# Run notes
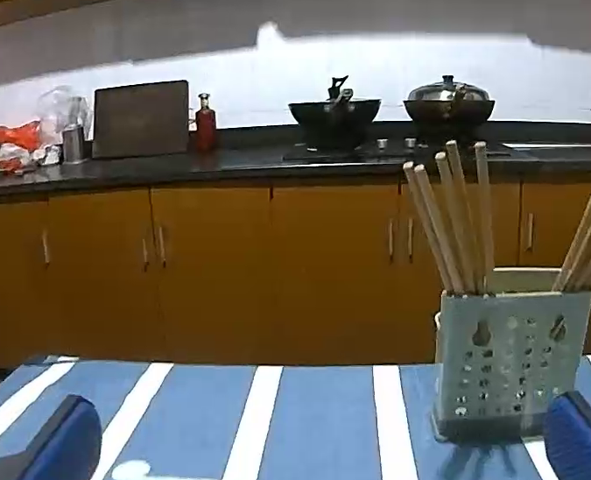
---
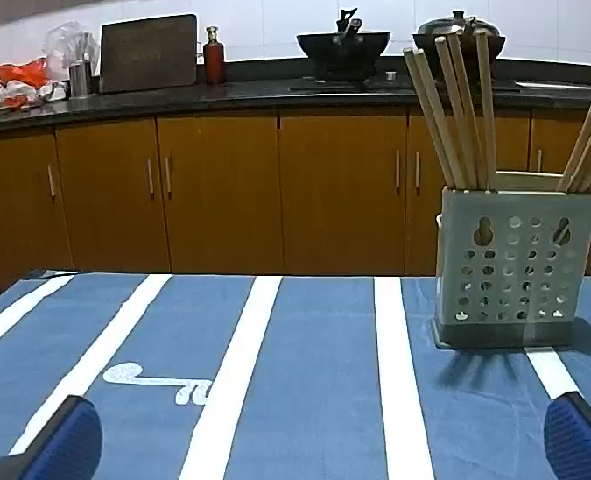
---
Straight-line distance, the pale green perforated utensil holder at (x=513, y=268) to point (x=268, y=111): 4 ft.
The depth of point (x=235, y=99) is 5 ft.
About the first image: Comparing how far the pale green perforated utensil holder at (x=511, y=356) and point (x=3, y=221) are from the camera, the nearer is the pale green perforated utensil holder at (x=511, y=356).
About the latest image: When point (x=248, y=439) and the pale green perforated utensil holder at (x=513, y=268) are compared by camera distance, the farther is the pale green perforated utensil holder at (x=513, y=268).
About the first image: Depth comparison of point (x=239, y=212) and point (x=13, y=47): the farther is point (x=13, y=47).
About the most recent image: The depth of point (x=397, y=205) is 5 ft.
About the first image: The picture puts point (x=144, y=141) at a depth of 7 ft.
